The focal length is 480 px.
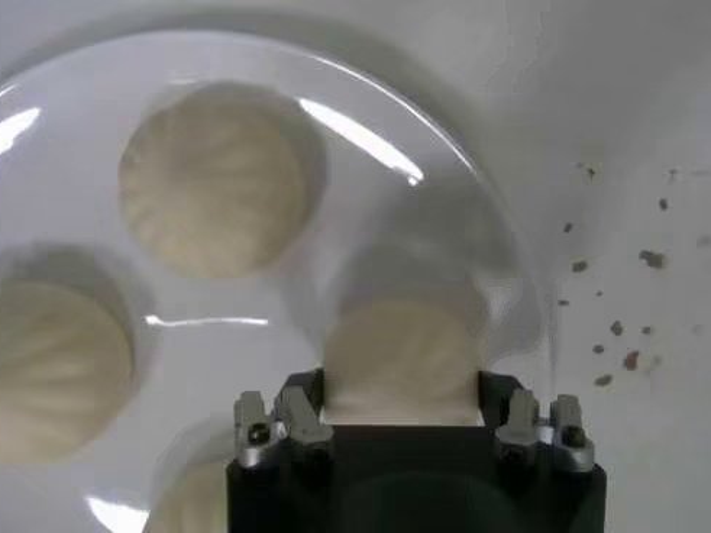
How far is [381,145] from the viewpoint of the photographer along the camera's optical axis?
22.9cm

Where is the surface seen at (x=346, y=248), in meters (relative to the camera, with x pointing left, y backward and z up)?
(0.004, -0.240, 0.009)

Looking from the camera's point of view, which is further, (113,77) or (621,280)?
(621,280)

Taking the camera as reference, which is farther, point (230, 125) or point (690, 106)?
point (690, 106)

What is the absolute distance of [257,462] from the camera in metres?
0.144

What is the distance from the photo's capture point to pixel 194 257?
0.213 meters

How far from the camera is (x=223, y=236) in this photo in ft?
0.684

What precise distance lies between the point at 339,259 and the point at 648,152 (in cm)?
16.9

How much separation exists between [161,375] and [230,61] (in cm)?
15.4

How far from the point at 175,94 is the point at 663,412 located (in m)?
0.300

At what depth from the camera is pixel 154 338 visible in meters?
0.241

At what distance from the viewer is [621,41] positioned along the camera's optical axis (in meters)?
0.237

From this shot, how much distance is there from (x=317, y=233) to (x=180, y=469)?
140 millimetres

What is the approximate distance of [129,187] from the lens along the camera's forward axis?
0.209m

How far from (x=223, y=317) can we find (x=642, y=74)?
0.807ft

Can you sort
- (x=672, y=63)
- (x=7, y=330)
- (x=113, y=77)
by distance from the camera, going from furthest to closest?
(x=672, y=63) → (x=113, y=77) → (x=7, y=330)

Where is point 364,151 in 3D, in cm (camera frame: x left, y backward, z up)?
(-0.4, -23.1, 5.5)

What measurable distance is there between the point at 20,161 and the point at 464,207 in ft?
0.670

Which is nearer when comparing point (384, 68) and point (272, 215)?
point (272, 215)

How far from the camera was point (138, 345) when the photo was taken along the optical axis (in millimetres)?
241

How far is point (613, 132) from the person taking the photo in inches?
9.48

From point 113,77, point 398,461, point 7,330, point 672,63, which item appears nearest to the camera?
point 398,461

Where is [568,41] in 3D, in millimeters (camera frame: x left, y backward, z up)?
(-107, -237, 113)
